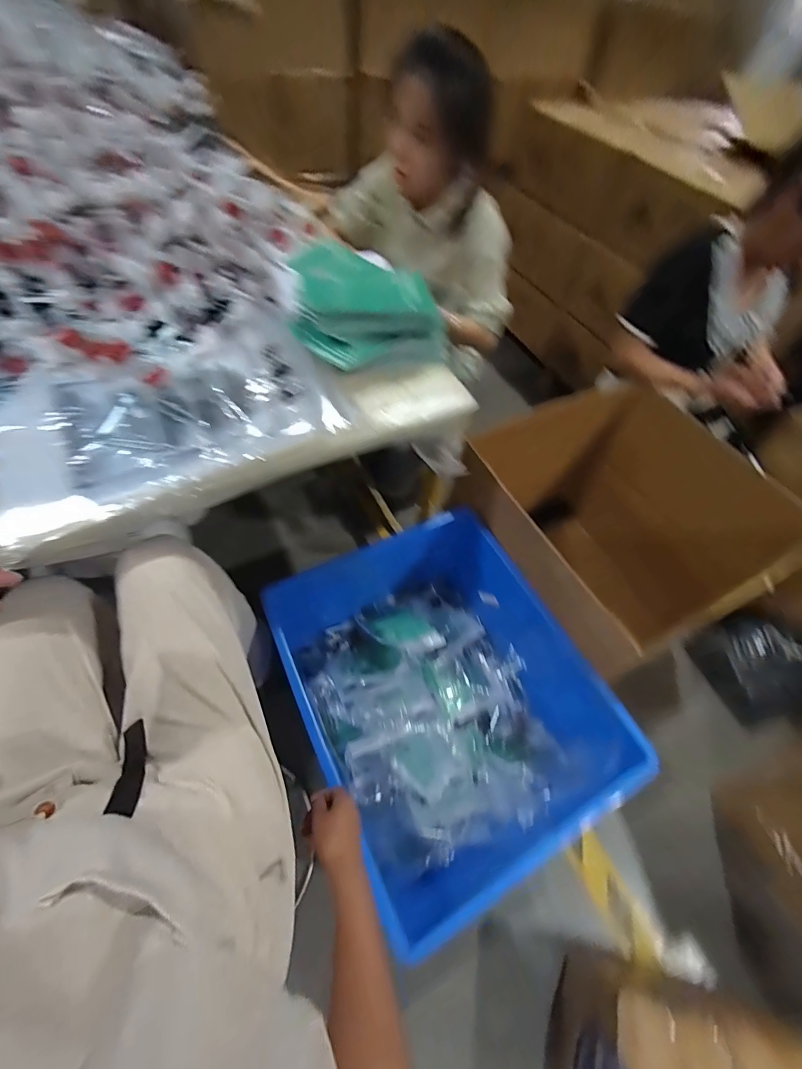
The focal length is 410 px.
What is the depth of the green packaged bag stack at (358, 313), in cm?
63.7
